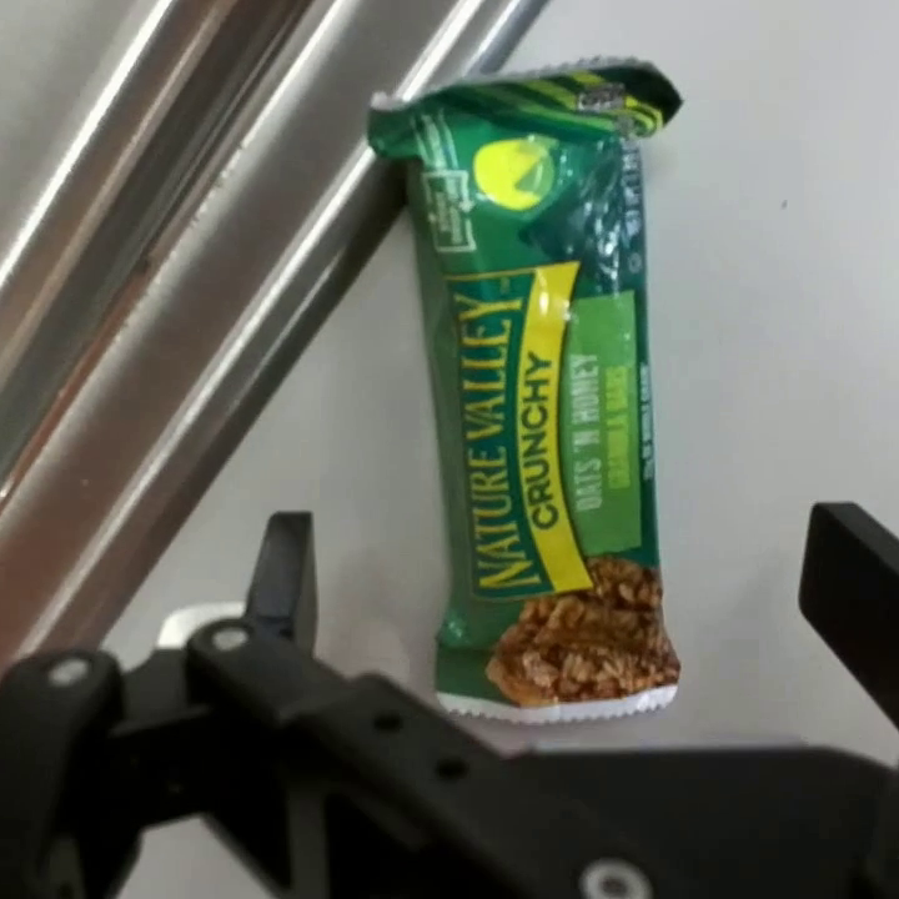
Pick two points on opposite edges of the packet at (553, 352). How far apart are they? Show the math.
Real size ≈ 13.3 cm
Edges: (519, 76), (598, 716)
Size in pixels = √((598 − 519)² + (716 − 76)²) = 645 px
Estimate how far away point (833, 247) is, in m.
0.192
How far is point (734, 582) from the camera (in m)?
0.217
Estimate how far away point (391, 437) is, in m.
0.207
